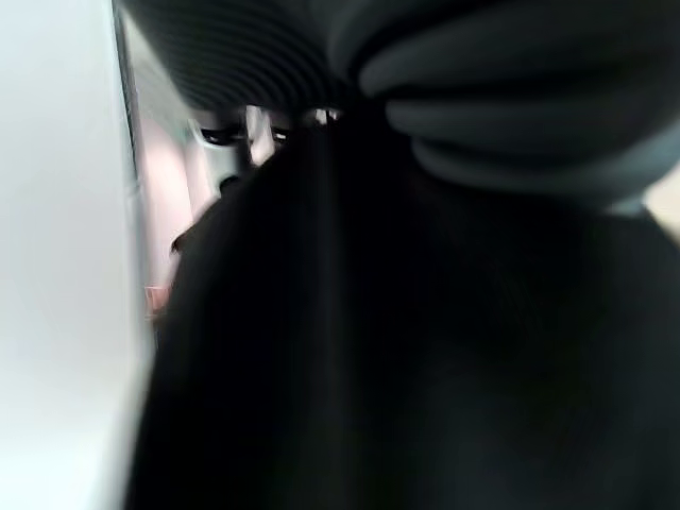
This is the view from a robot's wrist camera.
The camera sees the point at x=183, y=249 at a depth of 0.062 metres.
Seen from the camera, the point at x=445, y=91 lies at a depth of 0.048 metres.
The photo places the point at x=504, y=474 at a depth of 0.043 metres.
